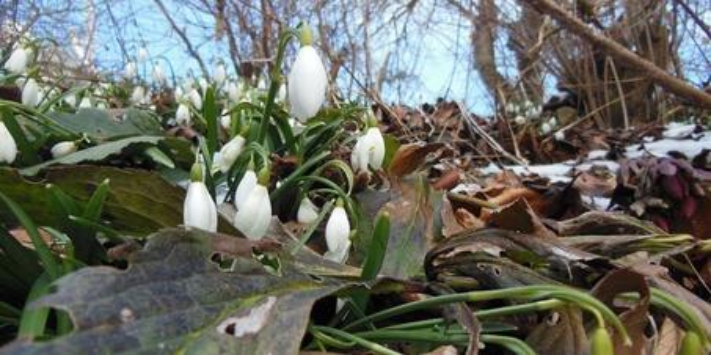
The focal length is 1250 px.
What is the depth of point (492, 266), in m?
0.47
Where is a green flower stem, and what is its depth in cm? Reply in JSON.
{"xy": [504, 294], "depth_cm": 41.4}
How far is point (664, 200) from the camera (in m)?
0.62
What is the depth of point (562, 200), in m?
0.65
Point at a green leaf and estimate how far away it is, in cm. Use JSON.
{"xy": [93, 153], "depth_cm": 54.1}
